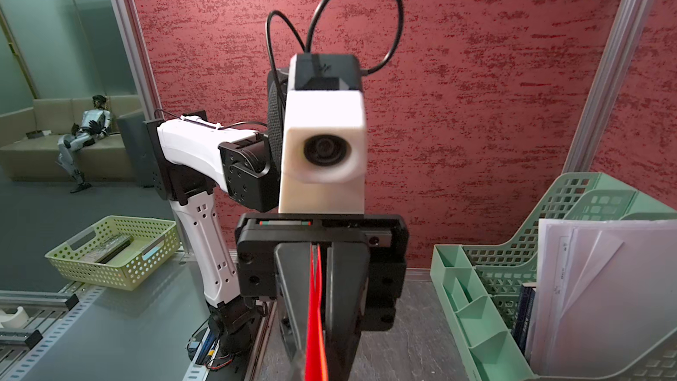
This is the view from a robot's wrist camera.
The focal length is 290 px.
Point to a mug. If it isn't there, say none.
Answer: none
Using the camera on my hand, how far up or down is the paper at (315, 342) from where I point? I need it in millimeters. If it isn't there, say none.
Answer: up by 12
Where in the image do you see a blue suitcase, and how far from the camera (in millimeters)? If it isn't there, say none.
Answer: none
